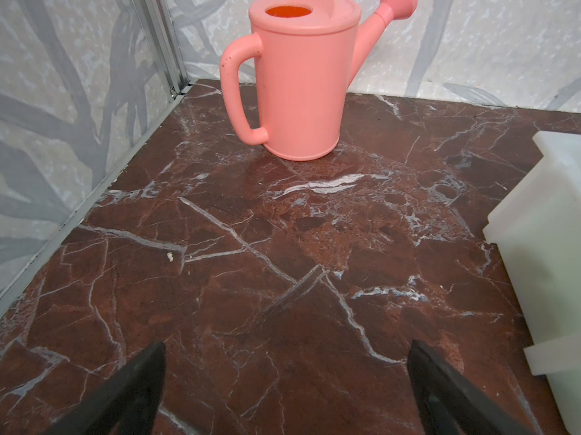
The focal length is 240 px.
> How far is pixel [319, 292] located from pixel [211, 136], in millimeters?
Approximately 221 millimeters.
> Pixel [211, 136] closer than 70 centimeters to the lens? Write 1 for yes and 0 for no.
1
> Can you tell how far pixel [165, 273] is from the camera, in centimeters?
19.2 centimeters, roughly.
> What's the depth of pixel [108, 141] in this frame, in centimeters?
The camera is 32.6 centimeters from pixel [108, 141].
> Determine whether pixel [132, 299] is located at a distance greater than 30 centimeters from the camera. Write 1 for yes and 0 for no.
0
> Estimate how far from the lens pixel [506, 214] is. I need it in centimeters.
It's about 19.2 centimeters away.
